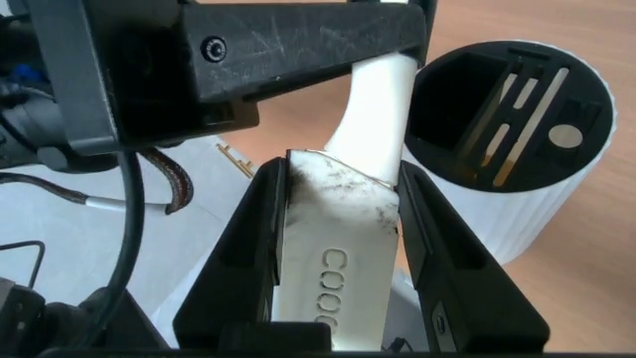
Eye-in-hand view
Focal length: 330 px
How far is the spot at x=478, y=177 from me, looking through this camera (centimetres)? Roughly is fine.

Around 24 cm

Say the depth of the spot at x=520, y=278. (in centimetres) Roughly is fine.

Around 38 cm

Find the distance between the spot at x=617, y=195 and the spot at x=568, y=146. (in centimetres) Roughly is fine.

Around 24 cm

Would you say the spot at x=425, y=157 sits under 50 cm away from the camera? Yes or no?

Yes

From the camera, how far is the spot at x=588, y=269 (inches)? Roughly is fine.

Around 14 in

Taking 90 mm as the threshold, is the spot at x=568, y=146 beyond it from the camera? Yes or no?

Yes

